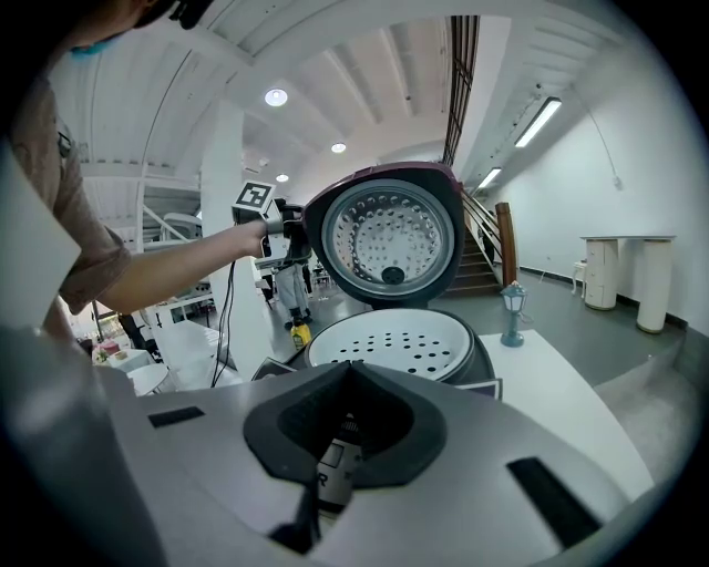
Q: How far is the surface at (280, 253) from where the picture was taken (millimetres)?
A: 278 millimetres
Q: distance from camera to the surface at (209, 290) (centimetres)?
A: 109.0 centimetres
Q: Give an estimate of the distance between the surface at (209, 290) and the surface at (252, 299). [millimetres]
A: 401 millimetres
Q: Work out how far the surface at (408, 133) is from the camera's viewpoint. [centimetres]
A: 517.8 centimetres
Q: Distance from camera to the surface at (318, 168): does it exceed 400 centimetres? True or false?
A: true
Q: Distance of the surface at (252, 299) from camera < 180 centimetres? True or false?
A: true
